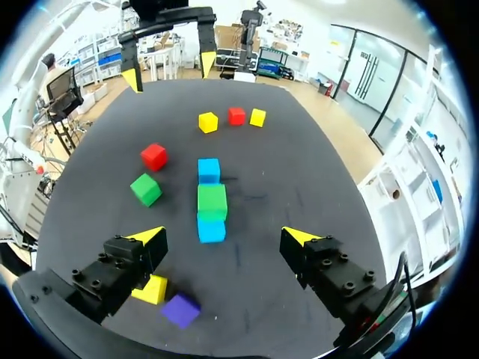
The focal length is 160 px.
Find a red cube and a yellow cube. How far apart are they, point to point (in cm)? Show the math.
Red cube: pixel (153, 155), depth: about 22.8 cm
Yellow cube: pixel (206, 120), depth: about 30.2 cm
Offset across the image: about 10.8 cm
Depth offset = 30.2 - 22.8 = 7.4 cm
Straight-line distance = sqrt(offset across the image^2 + depth offset^2) = sqrt(10.8^2 + 7.4^2) = 13.1 cm
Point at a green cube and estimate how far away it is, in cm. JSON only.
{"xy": [145, 187], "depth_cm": 19.0}
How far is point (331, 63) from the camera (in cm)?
286.8
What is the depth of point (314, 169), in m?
0.294
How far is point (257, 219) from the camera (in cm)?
21.4
